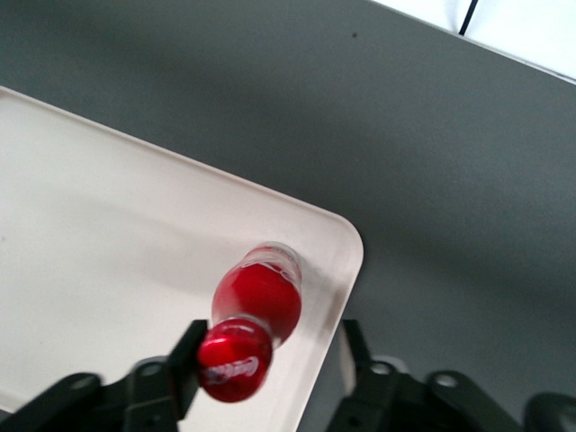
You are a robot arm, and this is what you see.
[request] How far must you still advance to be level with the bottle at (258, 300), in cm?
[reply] 1.7 cm.
